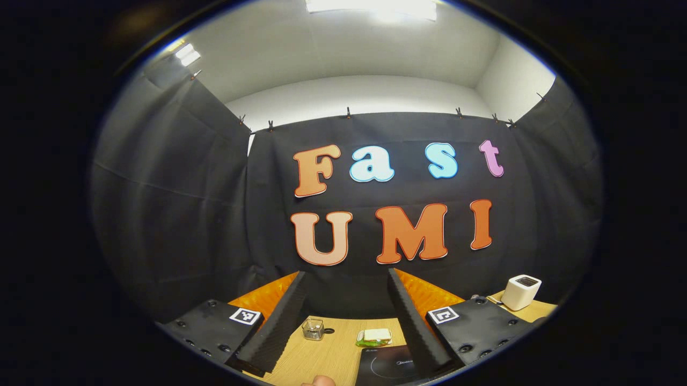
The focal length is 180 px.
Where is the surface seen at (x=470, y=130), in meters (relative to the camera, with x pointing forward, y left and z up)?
(0.854, -0.866, 0.496)

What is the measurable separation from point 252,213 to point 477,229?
4.059ft

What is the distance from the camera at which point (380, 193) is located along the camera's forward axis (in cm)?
83.9

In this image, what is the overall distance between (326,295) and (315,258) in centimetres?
23.4

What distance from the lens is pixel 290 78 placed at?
184.0 cm

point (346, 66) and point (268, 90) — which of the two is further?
point (268, 90)

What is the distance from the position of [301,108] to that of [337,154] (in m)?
1.200

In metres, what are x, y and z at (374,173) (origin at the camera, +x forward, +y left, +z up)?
(0.881, -0.164, 0.125)

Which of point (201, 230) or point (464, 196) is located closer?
point (201, 230)

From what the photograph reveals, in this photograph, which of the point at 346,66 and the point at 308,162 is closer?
the point at 308,162

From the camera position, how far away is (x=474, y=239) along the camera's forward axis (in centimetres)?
67.4

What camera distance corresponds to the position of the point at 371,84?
5.622 ft

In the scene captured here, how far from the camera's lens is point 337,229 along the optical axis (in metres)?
0.822

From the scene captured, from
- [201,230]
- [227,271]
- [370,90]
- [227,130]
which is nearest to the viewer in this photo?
[201,230]

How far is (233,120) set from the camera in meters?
0.823

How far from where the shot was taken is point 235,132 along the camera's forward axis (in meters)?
0.854

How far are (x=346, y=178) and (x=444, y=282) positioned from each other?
81.6cm

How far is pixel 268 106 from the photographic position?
178.4 cm

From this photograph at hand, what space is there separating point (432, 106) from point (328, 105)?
1.195 m

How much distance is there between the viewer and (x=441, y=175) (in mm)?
803

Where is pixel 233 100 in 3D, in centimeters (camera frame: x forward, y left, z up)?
(203.3, 187.2, 181.5)

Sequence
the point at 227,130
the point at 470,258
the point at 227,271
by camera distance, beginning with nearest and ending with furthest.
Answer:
the point at 227,271 → the point at 470,258 → the point at 227,130

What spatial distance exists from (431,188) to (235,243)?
40.89 inches
